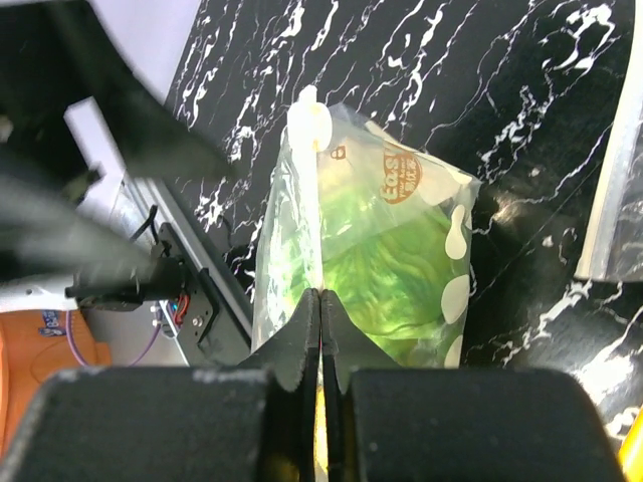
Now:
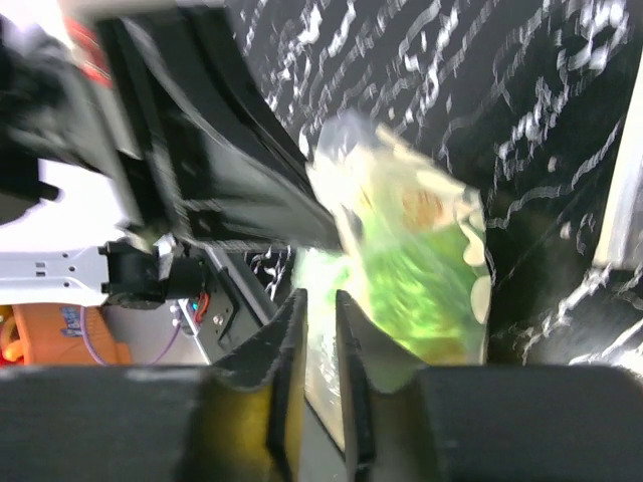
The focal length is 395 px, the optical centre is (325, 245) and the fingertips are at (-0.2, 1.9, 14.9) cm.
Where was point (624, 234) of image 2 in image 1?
[607, 245]
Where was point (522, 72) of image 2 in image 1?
[507, 74]
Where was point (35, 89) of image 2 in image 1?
out of view
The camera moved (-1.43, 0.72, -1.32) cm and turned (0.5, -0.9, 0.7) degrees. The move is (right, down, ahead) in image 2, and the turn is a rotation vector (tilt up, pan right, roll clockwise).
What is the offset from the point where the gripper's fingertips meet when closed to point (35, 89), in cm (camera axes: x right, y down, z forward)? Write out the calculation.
Match in image 1: out of view, so can't triangulate
Depth: about 17.9 cm
Right of the camera: about -13.3 cm
Down from the camera: about -7.2 cm
From the fingertips = (right, down, depth) - fingertips = (-13.3, -7.2, 17.9) - (-0.2, 1.9, 14.9) = (-13.1, -9.1, 3.0) cm
Between the fingers? no
